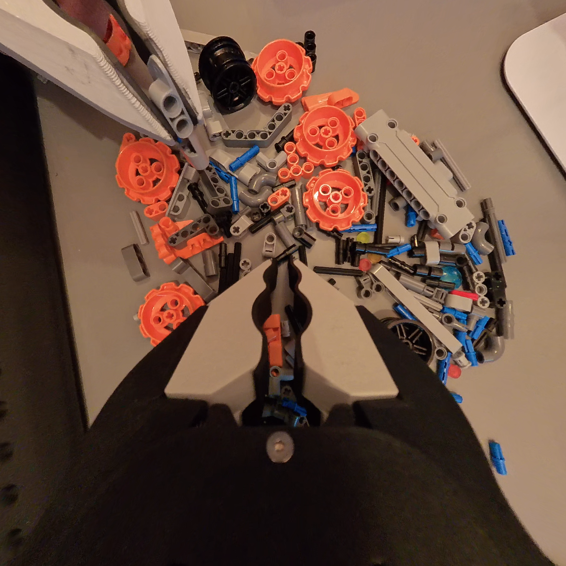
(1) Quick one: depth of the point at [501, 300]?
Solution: ~14.7 centimetres
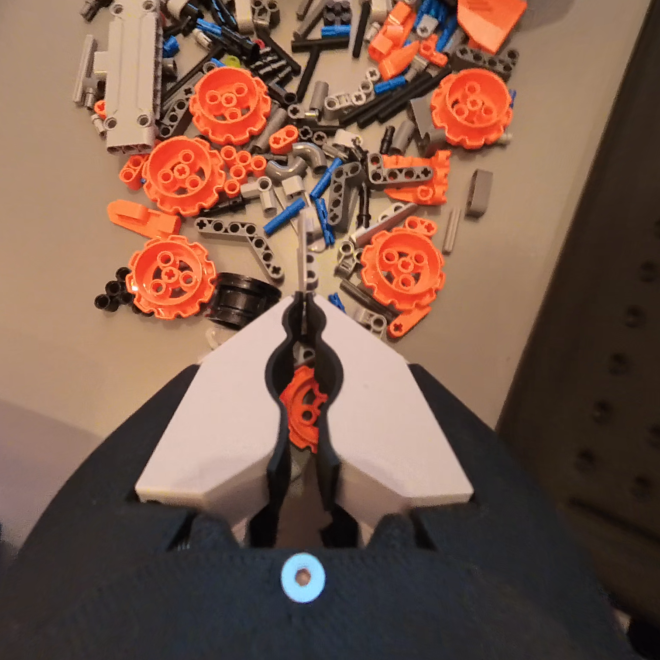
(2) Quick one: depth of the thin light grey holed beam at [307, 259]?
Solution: ~15.7 centimetres
